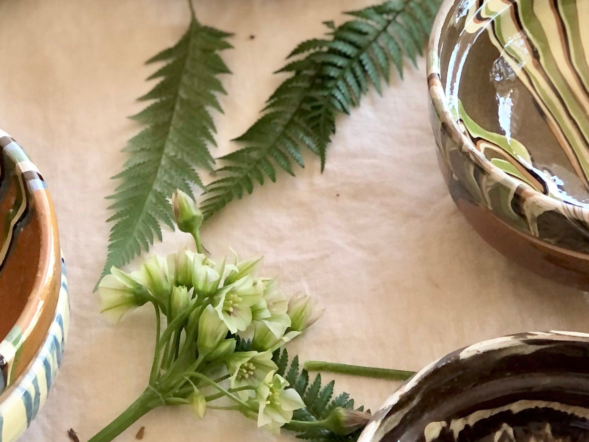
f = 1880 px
what depth is the fern leaflet located at <169, 139> at
A. 428 millimeters B. 736 millimeters C. 2171 millimeters D. 1264 millimeters
B. 736 millimeters
